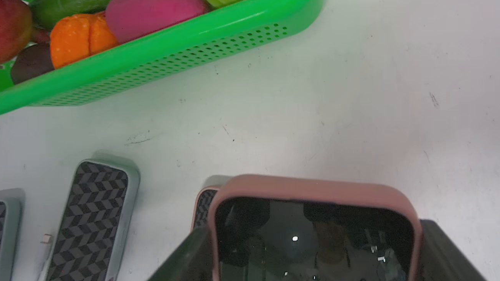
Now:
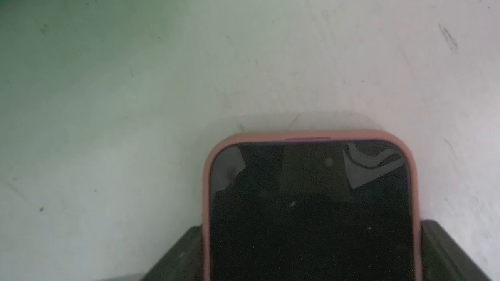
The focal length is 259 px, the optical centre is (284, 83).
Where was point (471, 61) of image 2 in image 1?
[429, 115]
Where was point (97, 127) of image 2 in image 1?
[244, 110]
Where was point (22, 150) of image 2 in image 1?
[212, 113]
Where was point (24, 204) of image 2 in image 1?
[208, 136]
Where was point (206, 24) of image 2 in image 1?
[299, 74]
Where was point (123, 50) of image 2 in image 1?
[261, 78]
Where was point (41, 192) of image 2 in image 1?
[216, 132]
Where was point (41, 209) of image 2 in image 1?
[215, 140]
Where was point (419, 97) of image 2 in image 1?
[397, 128]
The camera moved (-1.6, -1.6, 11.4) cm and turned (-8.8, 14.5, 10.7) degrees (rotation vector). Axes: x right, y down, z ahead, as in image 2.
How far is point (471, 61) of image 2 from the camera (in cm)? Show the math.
In image 1: (429, 115)
Lens distortion: small
Without the rotation = (429, 115) rotated by (8.8, -14.5, -10.7) degrees = (352, 55)
Disparity in x = 352 - 471 = -119 px
Pixels from centre = 352 - 284 = 68 px
Depth = (focal length * move right - pixels from centre * move ahead) / disparity = (259 * (-1.6) - 68 * 11.4) / (-119) = (-414.4 - 775.2) / (-119) = -1189.6 / (-119) = 10.0 cm
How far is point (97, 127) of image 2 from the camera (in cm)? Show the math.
In image 1: (244, 110)
Lens distortion: small
Without the rotation = (244, 110) rotated by (8.8, -14.5, -10.7) degrees = (176, 84)
Disparity in x = 176 - 97 = 79 px
Pixels from centre = 176 - 284 = -108 px
Depth = (focal length * move right - pixels from centre * move ahead) / disparity = (259 * (-1.6) - (-108) * 11.4) / 79 = (-414.4 - (-1231.2)) / 79 = 816.8 / 79 = 10.3 cm
